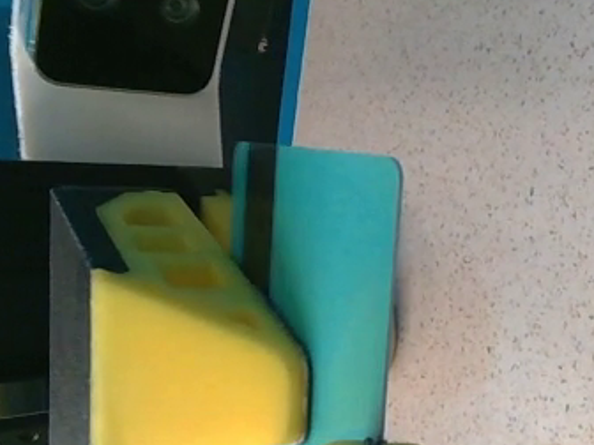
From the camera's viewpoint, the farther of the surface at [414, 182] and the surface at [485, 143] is the surface at [414, 182].
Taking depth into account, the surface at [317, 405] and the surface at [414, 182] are 0.427m apart.
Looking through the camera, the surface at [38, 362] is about 0.172m away.
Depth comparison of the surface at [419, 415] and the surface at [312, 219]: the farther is the surface at [419, 415].
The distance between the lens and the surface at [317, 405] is 0.107m.
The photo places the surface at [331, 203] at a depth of 0.104m.
